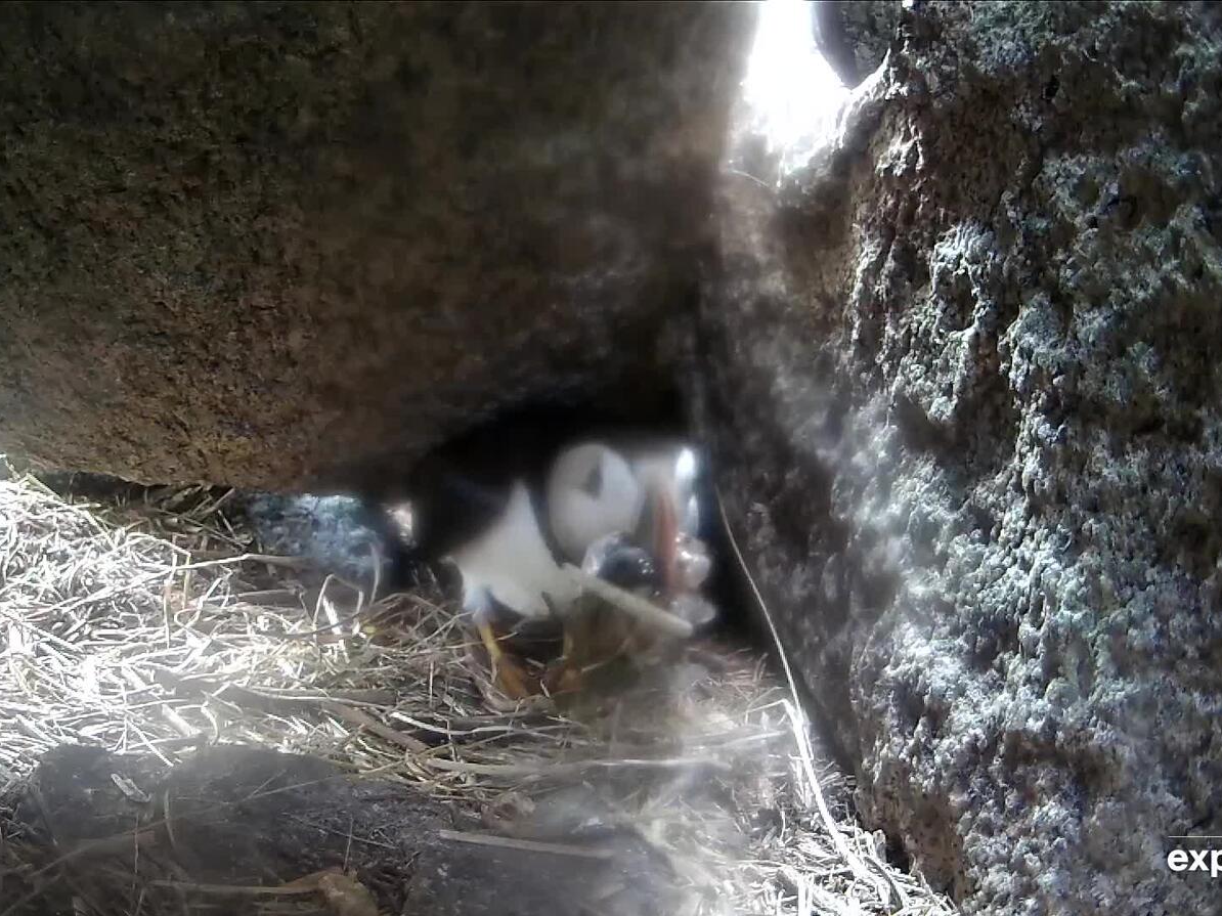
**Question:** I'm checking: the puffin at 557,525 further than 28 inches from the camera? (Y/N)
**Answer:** Y.

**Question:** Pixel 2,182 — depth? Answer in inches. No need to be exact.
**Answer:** That's 30 inches.

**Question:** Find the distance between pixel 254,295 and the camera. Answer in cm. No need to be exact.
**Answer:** Maybe 82 centimetres.

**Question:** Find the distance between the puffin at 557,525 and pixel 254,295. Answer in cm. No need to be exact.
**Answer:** About 26 centimetres.

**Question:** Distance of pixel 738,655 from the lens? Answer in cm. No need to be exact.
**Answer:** The camera is 93 centimetres from pixel 738,655.

